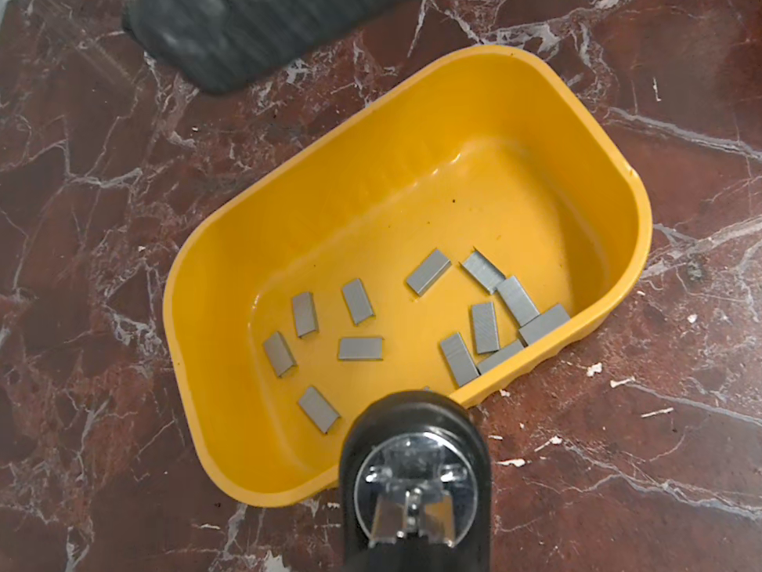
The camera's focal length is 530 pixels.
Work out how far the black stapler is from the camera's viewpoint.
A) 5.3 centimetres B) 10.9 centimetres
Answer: B
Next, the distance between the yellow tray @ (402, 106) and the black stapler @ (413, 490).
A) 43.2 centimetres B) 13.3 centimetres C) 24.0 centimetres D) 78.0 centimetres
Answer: C
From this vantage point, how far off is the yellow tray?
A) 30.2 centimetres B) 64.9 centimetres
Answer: A
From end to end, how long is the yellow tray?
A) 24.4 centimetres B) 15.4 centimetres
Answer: A
